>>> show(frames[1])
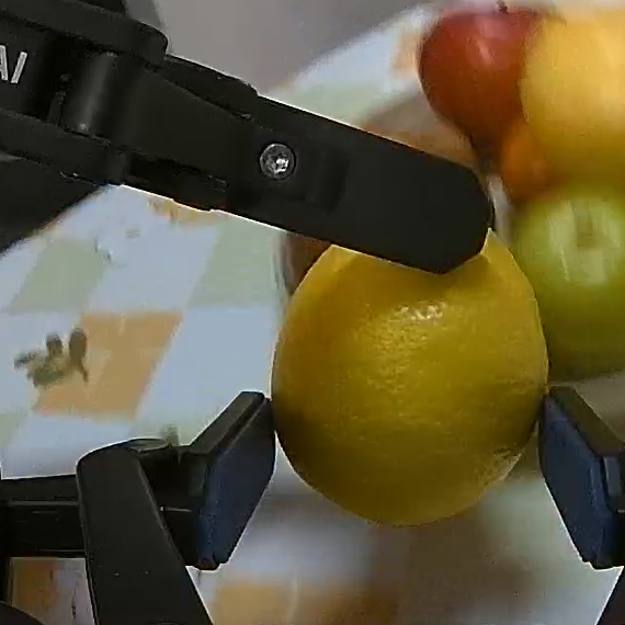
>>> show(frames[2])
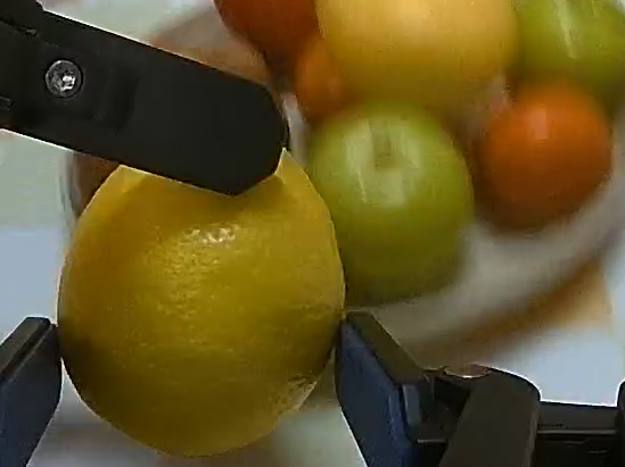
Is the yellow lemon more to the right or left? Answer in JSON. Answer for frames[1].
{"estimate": "right"}
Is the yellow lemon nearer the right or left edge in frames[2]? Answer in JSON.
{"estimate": "left"}
